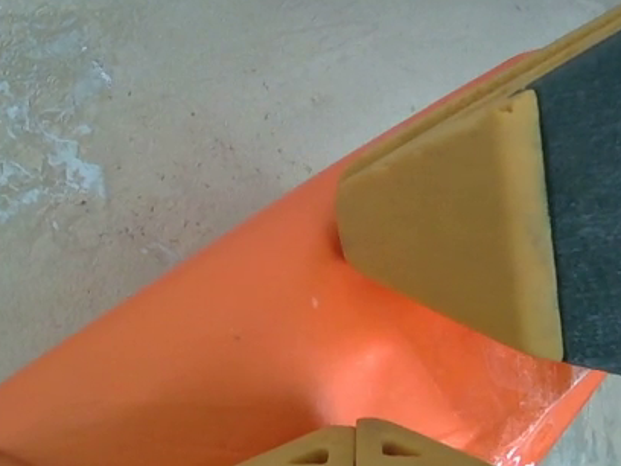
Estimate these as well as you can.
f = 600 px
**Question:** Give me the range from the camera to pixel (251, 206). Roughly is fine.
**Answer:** approx. 26 cm

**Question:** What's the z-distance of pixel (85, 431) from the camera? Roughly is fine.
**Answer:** approx. 10 cm

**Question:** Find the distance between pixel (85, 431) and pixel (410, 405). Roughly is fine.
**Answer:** approx. 5 cm

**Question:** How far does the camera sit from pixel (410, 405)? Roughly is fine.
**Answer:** approx. 11 cm

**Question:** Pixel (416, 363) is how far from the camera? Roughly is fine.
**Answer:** approx. 11 cm

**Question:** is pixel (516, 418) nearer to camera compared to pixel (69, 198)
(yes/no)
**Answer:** yes

